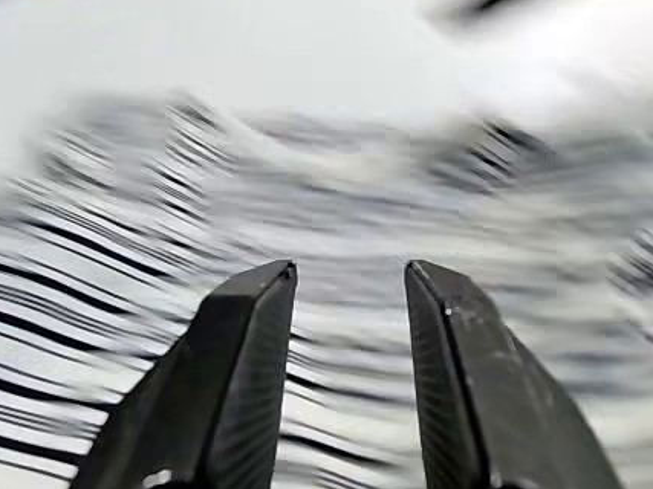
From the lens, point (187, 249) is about 23.7 cm away.
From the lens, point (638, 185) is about 23.3 cm away.
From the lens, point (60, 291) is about 22.1 cm away.
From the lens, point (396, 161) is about 27.4 cm away.
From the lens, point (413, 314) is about 8.8 cm away.
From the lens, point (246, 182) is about 27.3 cm away.
